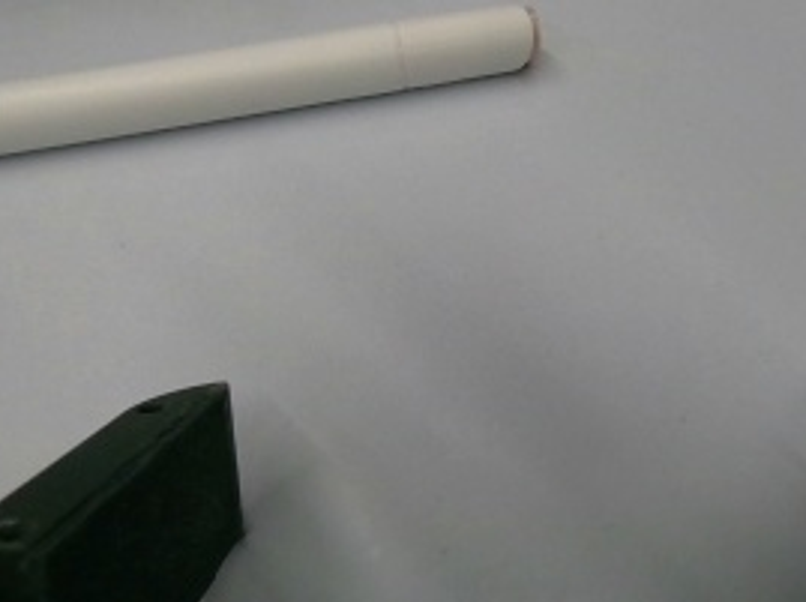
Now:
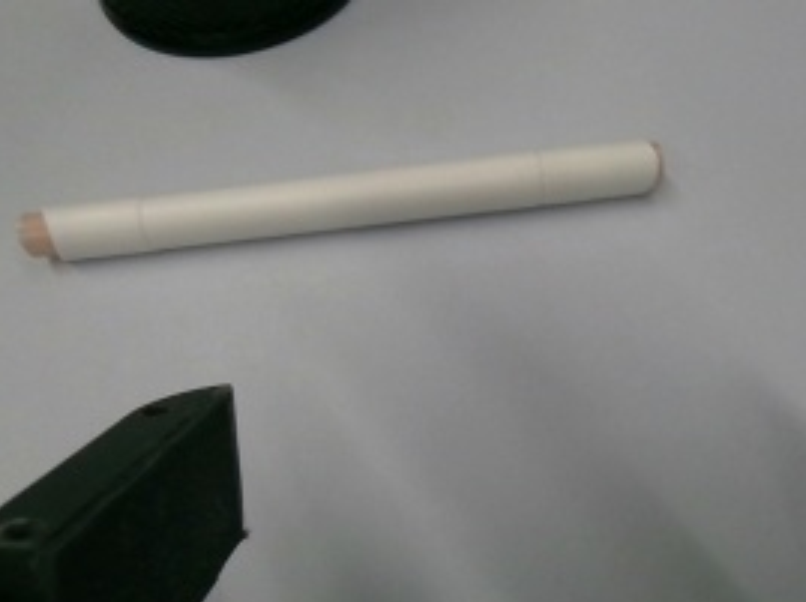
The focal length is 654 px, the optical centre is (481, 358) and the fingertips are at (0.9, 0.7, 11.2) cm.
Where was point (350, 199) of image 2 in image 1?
[174, 91]
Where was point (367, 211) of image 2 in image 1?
[197, 105]
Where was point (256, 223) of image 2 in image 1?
[60, 125]
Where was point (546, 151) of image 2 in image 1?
[405, 20]
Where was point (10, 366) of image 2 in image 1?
out of view
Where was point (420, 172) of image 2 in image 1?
[257, 55]
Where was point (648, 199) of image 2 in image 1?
[525, 76]
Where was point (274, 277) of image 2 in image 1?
[91, 191]
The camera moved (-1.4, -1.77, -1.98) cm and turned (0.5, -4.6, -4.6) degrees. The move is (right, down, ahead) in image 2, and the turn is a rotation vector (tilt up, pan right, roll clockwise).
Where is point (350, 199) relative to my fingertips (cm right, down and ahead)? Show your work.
In image 1: (174, 91)
Lens distortion: small
Without the rotation = (174, 91) rotated by (-0.5, 4.6, 4.6) degrees = (258, 85)
Parallax in y = 85 - 199 = -114 px
Pixels from centre = 85 - 358 = -273 px
Depth = (focal length * move down - pixels from centre * move ahead) / parallax = (654 * (-1.77) - (-273) * (-1.98)) / (-114) = (-1157.58 - 540.54) / (-114) = -1698.12 / (-114) = 14.9 cm
Right of the camera = (x - centre x) * depth / focal length = (350 - 481) * 14.9 / 654 = -3.0 cm
Down from the camera = (y - centre y) * depth / focal length = (199 - 358) * 14.9 / 654 = -3.6 cm
Offset = (right, down, depth) - fingertips = (-3.0, -3.6, 14.9) - (0.9, 0.7, 11.2) = (-3.9, -4.3, 3.7) cm
If I closed now, would that point be between the fingertips? no
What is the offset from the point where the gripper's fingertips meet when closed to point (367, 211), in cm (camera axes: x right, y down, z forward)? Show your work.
In image 1: (197, 105)
Lens distortion: small
Without the rotation = (197, 105) rotated by (-0.5, 4.6, 4.6) degrees = (278, 100)
Parallax in y = 100 - 211 = -111 px
Pixels from centre = 100 - 358 = -258 px
Depth = (focal length * move down - pixels from centre * move ahead) / parallax = (654 * (-1.77) - (-258) * (-1.98)) / (-111) = (-1157.58 - 510.84) / (-111) = -1668.42 / (-111) = 15.0 cm
Right of the camera = (x - centre x) * depth / focal length = (367 - 481) * 15.0 / 654 = -2.6 cm
Down from the camera = (y - centre y) * depth / focal length = (211 - 358) * 15.0 / 654 = -3.4 cm
Offset = (right, down, depth) - fingertips = (-2.6, -3.4, 15.0) - (0.9, 0.7, 11.2) = (-3.5, -4.1, 3.8) cm
If I closed now, would that point be between the fingertips? no
